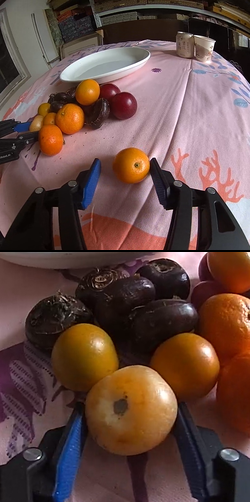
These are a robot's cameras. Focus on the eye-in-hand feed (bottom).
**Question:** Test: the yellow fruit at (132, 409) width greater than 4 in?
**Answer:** no

